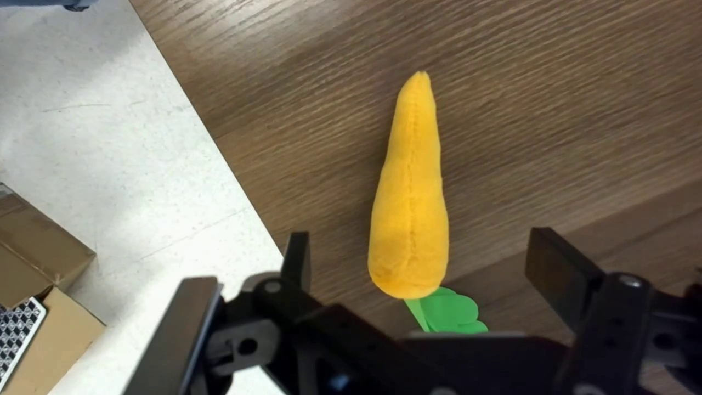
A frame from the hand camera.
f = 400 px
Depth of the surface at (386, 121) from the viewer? 8.5 inches or so.
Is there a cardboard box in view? Yes, at the left edge
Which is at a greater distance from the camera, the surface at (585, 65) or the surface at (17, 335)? the surface at (17, 335)
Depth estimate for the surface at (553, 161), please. The camera is 8.7 inches from the surface at (553, 161).
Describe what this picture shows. A yellow-orange plush carrot with a green top lies on a brown tabletop near the black jaws of a gripper, with a pale floor and cardboard off to the left.
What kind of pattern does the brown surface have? Wood grain
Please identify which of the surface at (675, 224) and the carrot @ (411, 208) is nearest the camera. That would be the carrot @ (411, 208).
